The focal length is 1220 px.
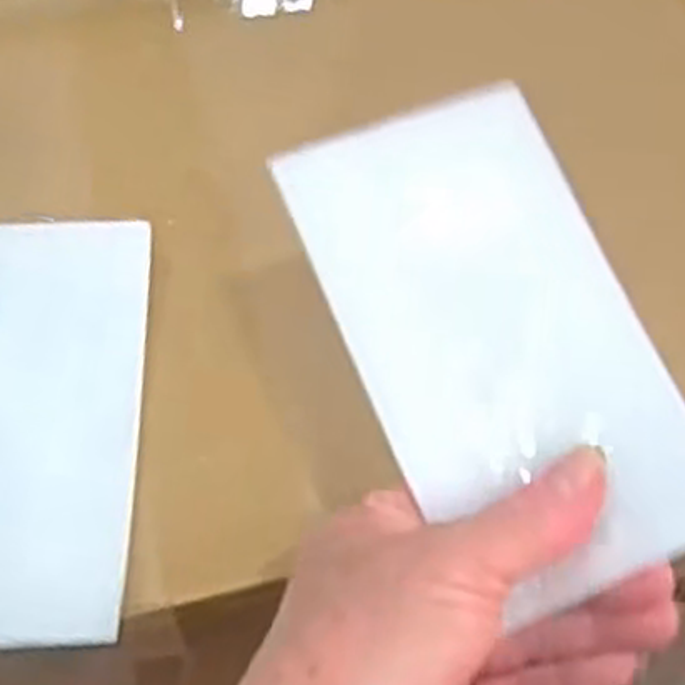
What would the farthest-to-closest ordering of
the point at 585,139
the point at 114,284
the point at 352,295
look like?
the point at 585,139, the point at 114,284, the point at 352,295

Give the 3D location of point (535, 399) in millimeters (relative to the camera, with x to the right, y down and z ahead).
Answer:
(52, 15, 324)

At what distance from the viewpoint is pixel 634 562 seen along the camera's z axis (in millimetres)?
313

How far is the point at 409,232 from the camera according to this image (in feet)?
1.127

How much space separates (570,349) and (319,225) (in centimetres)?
7.8

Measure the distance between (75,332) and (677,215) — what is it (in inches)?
8.79

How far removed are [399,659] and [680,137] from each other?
27.2 cm

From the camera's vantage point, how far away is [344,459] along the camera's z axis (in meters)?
0.388

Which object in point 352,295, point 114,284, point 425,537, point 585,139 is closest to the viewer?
point 425,537

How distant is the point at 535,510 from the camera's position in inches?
12.11

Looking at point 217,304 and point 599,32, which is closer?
point 217,304

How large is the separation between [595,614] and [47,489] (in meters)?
0.166

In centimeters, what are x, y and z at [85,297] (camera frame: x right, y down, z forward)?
(-8.4, -1.5, 40.3)

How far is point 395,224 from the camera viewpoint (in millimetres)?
344

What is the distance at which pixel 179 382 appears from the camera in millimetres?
400

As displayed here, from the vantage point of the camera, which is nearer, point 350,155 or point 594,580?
point 594,580

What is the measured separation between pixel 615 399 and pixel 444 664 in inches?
3.54

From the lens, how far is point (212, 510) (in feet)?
1.250

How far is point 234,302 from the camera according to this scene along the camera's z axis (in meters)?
0.419

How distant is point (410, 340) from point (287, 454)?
0.079m

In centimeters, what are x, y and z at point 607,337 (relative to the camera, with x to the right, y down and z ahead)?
(7.3, -0.1, 33.1)

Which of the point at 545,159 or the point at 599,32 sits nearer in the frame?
the point at 545,159

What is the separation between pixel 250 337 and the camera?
412 millimetres
